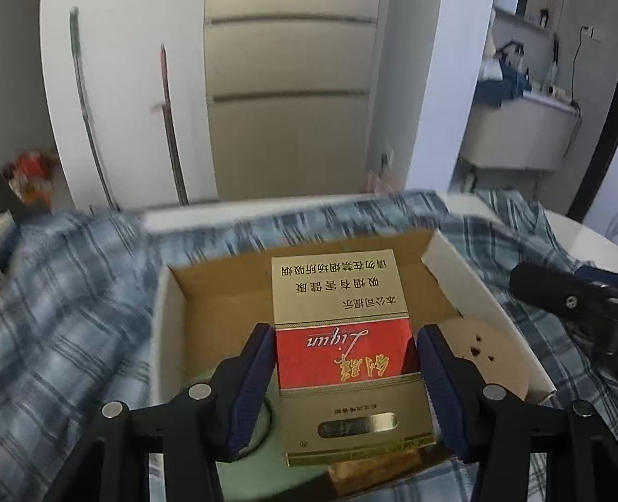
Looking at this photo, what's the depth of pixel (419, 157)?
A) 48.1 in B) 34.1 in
A
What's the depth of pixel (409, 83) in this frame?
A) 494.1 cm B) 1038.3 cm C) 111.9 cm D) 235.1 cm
C
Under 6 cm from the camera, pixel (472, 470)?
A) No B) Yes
A
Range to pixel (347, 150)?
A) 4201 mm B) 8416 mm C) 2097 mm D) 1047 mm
D
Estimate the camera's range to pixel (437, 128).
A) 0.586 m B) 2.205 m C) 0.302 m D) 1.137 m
D
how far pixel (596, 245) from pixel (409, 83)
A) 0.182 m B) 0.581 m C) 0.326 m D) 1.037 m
D
